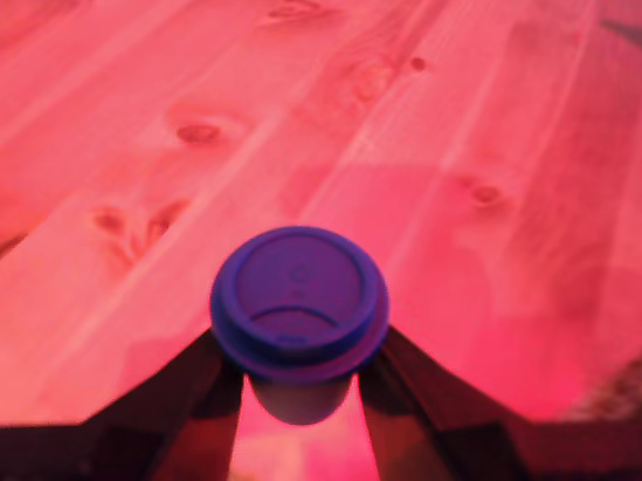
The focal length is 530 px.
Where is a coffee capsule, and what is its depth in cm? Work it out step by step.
Pixel: (298, 300)
Endpoints: (209, 306), (387, 306)
Apparent span = 387 - 209 = 178 px
Actual span: about 3.5 cm
Distance = focal length * actual span / apparent span = 530 * 3.5 / 178 = 10.4 cm
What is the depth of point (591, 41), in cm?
36.9
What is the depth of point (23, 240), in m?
0.23
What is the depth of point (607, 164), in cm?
30.0
